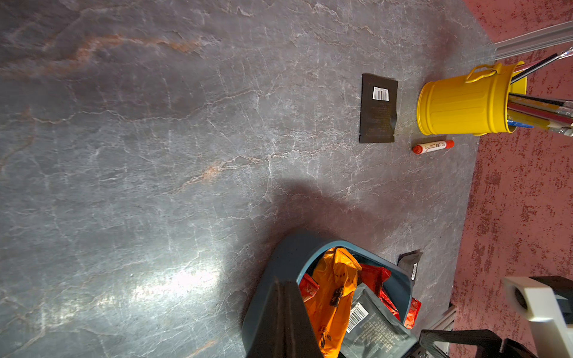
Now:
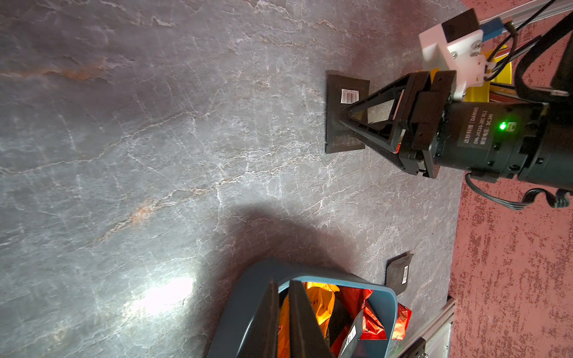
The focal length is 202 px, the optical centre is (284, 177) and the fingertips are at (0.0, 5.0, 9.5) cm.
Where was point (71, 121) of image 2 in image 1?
[171, 85]
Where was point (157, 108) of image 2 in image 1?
[232, 83]
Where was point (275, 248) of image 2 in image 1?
[308, 223]
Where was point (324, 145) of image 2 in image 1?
[357, 135]
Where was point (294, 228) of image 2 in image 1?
[324, 208]
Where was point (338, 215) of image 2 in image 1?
[361, 203]
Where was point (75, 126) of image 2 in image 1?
[173, 89]
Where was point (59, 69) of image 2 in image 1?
[168, 41]
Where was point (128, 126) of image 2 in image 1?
[210, 95]
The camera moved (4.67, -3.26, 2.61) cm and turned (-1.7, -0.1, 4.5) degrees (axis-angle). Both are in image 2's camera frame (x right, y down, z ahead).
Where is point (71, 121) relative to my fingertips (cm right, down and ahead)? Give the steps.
In image 1: (171, 85)
Lens distortion: small
With the camera's turn undone = (171, 85) rotated by (1.7, 0.1, -4.5) degrees = (163, 87)
Parallax in x = 163 - 71 = 92 px
Pixels from centre = 163 - 284 = -121 px
Depth = (focal length × move right - pixels from centre × move ahead) / parallax = (202 × 4.67 - (-121) × 2.61) / 92 = (943.34 - (-315.81)) / 92 = 1259.15 / 92 = 13.7 cm
Right of the camera ≈ -14.5 cm
Down from the camera ≈ -3.6 cm
From the fingertips = (right, down, depth) - fingertips = (-14.5, -3.6, 13.7) - (0.0, 5.0, 9.5) = (-14.5, -8.6, 4.2) cm
Would the fingertips close on that exact spot? no
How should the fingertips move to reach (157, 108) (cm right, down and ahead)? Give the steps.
In image 1: (232, 83)
Lens distortion: small
With the camera's turn undone = (232, 83) rotated by (1.7, 0.1, -4.5) degrees = (224, 80)
Parallax in x = 224 - 157 = 67 px
Pixels from centre = 224 - 284 = -60 px
Depth = (focal length × move right - pixels from centre × move ahead) / parallax = (202 × 4.67 - (-60) × 2.61) / 67 = (943.34 - (-156.6)) / 67 = 1099.94 / 67 = 16.4 cm
Right of the camera ≈ -10.3 cm
Down from the camera ≈ -5.3 cm
From the fingertips = (right, down, depth) - fingertips = (-10.3, -5.3, 16.4) - (0.0, 5.0, 9.5) = (-10.3, -10.3, 6.9) cm
Would the fingertips close on that exact spot? no
